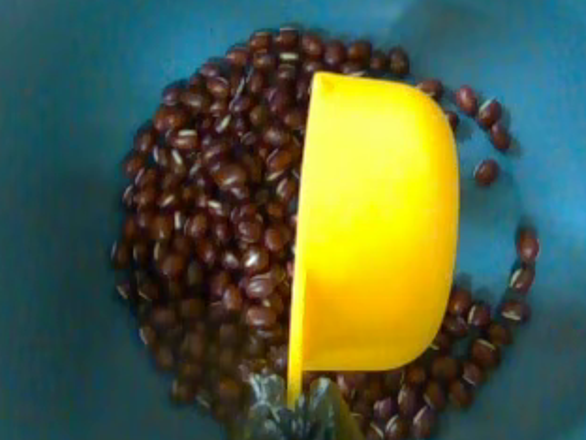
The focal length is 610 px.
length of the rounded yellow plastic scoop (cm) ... 5.4
